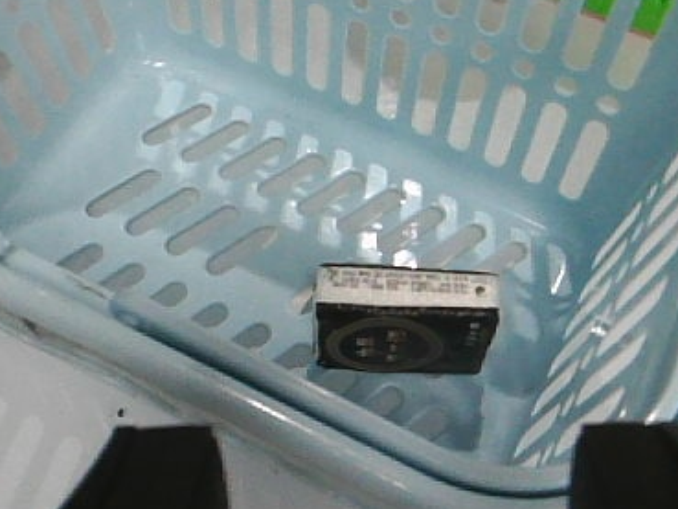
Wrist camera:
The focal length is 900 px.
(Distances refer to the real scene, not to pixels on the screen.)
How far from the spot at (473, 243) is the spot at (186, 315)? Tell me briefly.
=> Straight-line distance, the spot at (186, 315) to the spot at (473, 243): 0.139m.
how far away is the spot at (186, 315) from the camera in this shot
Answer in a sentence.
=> The spot at (186, 315) has a depth from the camera of 0.409m.
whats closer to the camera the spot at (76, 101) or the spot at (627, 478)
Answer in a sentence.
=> Between the spot at (76, 101) and the spot at (627, 478), the one that comes first in depth is the spot at (627, 478).
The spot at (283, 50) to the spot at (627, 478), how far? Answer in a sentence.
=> The distance of the spot at (283, 50) from the spot at (627, 478) is about 0.361m.
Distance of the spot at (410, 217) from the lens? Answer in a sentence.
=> Looking through the camera, the spot at (410, 217) is about 0.438m away.
